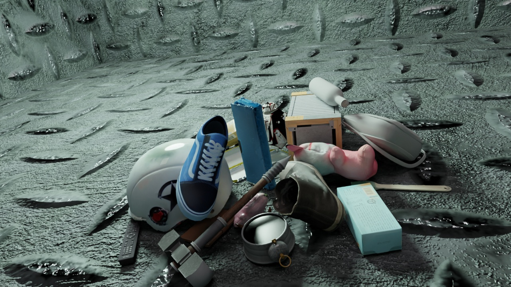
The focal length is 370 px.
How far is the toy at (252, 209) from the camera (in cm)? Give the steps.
Edge pixels: (235, 226), (267, 195)
Actual size parallel to the image plane ~ 9.8 cm
Size in pixels = sqrt((267 - 235)**2 + (226 - 195)**2) = 45 px
Depth = focal length * actual size / size in pixels = 370 * 9.8 / 45 = 80.6 cm
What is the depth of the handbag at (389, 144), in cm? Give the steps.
Edge pixels: (346, 114), (418, 165)
Actual size parallel to the image plane ~ 23.7 cm
Size in pixels = sqrt((418 - 346)**2 + (165 - 114)**2) = 88 px
Depth = focal length * actual size / size in pixels = 370 * 23.7 / 88 = 99.6 cm
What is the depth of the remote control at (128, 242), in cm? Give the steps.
Edge pixels: (135, 221), (124, 265)
Actual size parallel to the image plane ~ 9.8 cm
Size in pixels = sqrt((135 - 124)**2 + (265 - 221)**2) = 45 px
Depth = focal length * actual size / size in pixels = 370 * 9.8 / 45 = 80.6 cm
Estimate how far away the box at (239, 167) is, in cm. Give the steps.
Edge pixels: (232, 181), (287, 152)
Actual size parallel to the image plane ~ 18.0 cm
Size in pixels = sqrt((287 - 232)**2 + (181 - 152)**2) = 62 px
Depth = focal length * actual size / size in pixels = 370 * 18.0 / 62 = 107.4 cm
